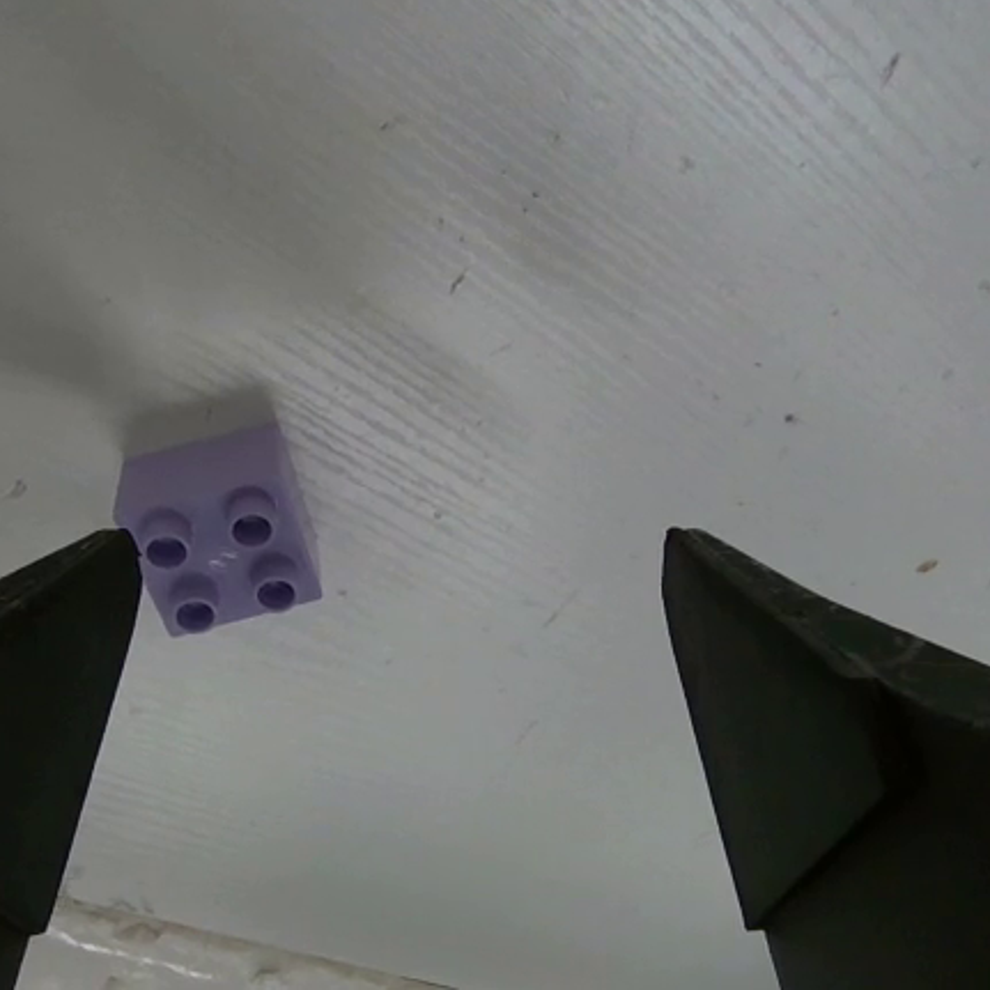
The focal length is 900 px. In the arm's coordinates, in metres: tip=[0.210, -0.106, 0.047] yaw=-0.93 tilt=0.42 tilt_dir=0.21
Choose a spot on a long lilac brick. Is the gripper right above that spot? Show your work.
Long lilac brick: pixel (210, 508)
Where the gripper would land: (365, 440)
Gap right in the image ≈ -0.031 m
Gap up in the image ≈ -0.001 m
Image right, in the arm's axes = (cos(yaw), sin(yaw)) = (cos(-0.93), sin(-0.93)) = (0.598, -0.802)
Image up, in the arm's axes = (-sin(yaw), cos(yaw)) = (0.802, 0.598)
Move = gap right · image right + gap up · image up = -0.031 · (0.598, -0.802) + (-0.001) · (0.802, 0.598) = (-0.019, 0.024) m
New position = tip + move = (0.210, -0.106) + (-0.019, 0.024) = (0.191, -0.082) m
Length of the move = √((-0.019)² + 0.024²) = 0.031 m
Lined up (within 0.02 m)? 0.031 ≥ 0.02, so no
